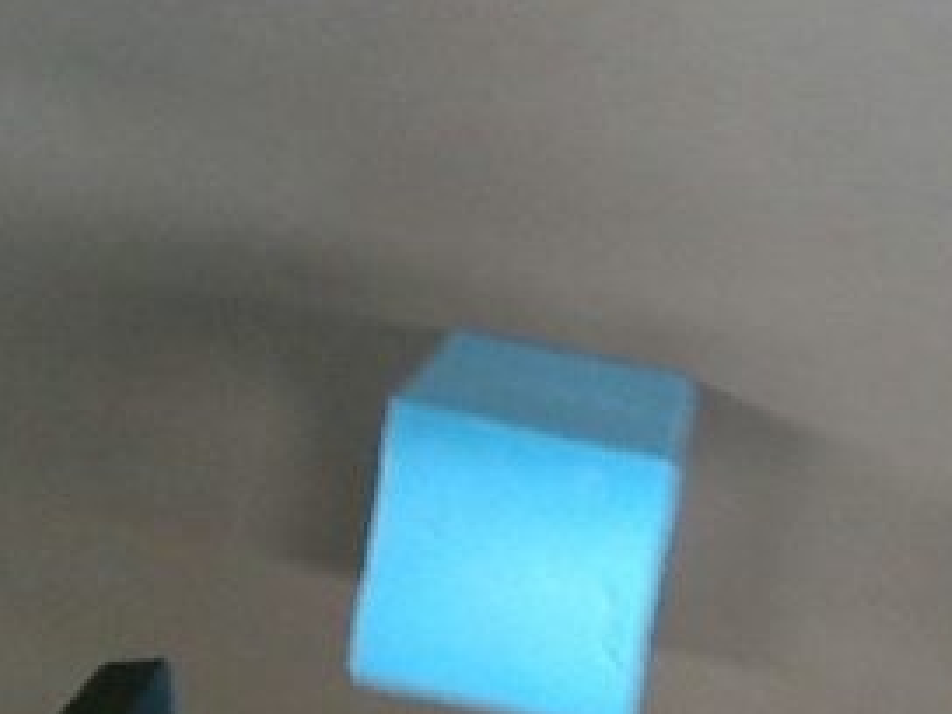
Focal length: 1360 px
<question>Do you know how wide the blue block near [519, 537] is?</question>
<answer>6.0 centimetres.</answer>
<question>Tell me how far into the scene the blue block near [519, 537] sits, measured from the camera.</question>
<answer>27.1 centimetres.</answer>
